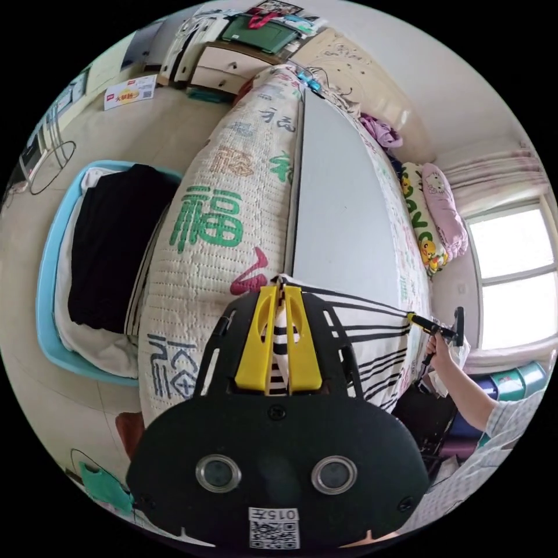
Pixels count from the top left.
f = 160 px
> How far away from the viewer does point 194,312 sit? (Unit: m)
~0.155 metres
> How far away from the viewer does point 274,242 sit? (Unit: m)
~0.221 metres
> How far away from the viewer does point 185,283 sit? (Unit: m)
~0.156 metres
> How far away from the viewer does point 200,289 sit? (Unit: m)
~0.161 metres
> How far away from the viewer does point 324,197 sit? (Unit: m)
~0.291 metres
